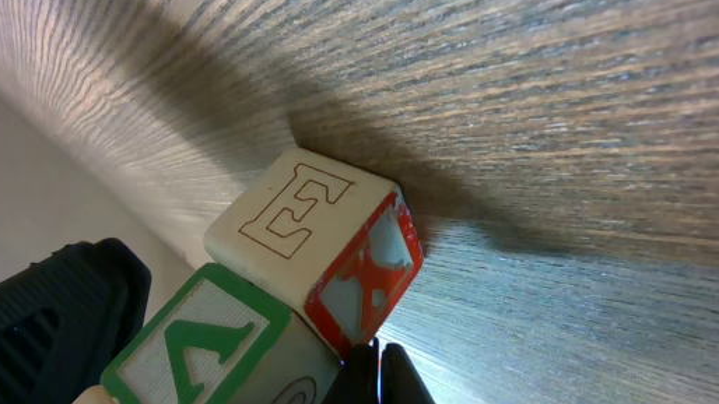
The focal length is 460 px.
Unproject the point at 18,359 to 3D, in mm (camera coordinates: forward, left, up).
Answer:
(101, 73, -34)

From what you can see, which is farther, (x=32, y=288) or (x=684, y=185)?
(x=32, y=288)

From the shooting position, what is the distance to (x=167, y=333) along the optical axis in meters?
0.08

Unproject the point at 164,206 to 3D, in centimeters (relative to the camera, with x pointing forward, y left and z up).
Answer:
(33.6, 14.2, -0.3)

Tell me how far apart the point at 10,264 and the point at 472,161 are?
65.3 cm

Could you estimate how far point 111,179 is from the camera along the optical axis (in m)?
0.43

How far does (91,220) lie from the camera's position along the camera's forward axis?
59.3 centimetres

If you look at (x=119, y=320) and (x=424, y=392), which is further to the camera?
(x=119, y=320)

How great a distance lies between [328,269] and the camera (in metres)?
0.08

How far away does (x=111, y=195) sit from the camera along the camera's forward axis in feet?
1.93

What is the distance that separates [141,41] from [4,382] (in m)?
0.09

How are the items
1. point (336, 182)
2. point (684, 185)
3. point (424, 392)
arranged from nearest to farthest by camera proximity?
1. point (684, 185)
2. point (424, 392)
3. point (336, 182)

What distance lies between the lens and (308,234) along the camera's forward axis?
8.4 cm

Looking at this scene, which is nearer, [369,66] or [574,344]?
[369,66]

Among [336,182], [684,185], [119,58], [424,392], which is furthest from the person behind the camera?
[119,58]

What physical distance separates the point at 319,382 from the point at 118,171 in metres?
0.32

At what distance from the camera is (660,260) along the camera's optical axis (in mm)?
59

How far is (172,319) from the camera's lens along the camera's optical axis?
0.09 meters

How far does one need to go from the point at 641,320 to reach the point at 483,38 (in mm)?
54

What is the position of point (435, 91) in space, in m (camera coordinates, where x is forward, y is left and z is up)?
(0.062, -0.011, 0.015)

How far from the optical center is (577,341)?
9.1cm

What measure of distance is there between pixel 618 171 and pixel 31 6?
18.7 centimetres
